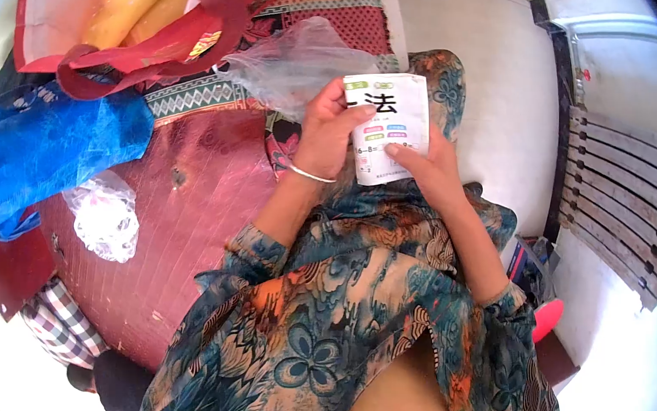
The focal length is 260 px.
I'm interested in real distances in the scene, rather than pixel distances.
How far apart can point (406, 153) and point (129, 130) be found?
0.471m

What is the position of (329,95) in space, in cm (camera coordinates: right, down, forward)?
(0.2, -12.1, 26.9)

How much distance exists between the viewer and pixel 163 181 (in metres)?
0.465

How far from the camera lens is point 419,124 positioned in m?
0.270

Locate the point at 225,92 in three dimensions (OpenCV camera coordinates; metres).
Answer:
(-0.177, -0.202, 0.403)

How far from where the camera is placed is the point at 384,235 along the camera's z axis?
288 millimetres

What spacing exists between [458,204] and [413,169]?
67 mm

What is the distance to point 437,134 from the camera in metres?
0.275

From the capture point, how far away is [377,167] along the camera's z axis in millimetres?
318

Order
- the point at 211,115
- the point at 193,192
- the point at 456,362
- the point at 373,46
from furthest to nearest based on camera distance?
the point at 193,192 → the point at 211,115 → the point at 373,46 → the point at 456,362

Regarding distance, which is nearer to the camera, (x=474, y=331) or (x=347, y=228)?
(x=474, y=331)

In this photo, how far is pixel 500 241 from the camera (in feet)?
1.673

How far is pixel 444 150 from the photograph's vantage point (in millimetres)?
268

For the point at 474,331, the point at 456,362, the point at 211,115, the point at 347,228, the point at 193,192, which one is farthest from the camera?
the point at 193,192

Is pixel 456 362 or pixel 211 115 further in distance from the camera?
pixel 211 115

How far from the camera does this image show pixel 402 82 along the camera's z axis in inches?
9.34

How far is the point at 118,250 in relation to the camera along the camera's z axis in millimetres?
425

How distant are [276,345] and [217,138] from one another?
0.390 meters

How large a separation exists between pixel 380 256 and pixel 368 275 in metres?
0.023

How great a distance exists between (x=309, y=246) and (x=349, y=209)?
0.236 ft

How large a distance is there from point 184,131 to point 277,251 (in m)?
0.310

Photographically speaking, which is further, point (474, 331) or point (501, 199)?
point (501, 199)

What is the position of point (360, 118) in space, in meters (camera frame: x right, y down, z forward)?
(0.034, -0.093, 0.268)
